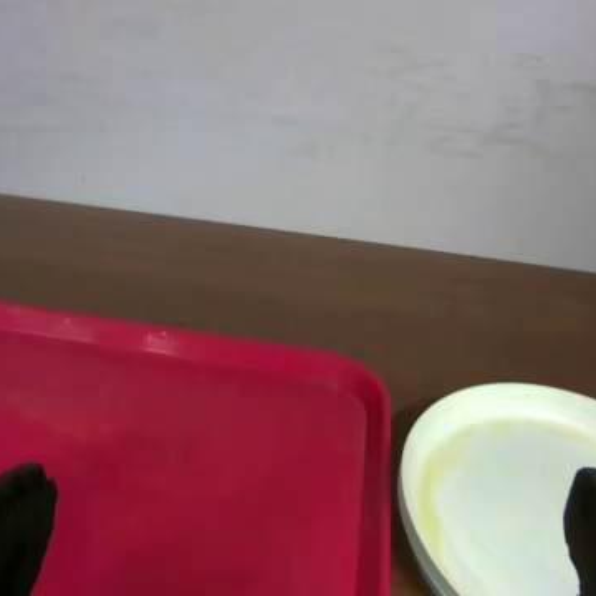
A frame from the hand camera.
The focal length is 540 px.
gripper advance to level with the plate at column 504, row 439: 20.3 centimetres
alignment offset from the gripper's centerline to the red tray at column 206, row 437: left: 6.3 centimetres, then down: 14.5 centimetres
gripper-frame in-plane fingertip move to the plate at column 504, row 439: right: 12.5 centimetres, then down: 15.5 centimetres
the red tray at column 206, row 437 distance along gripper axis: 19.2 centimetres
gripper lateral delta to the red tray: left: 6.3 centimetres
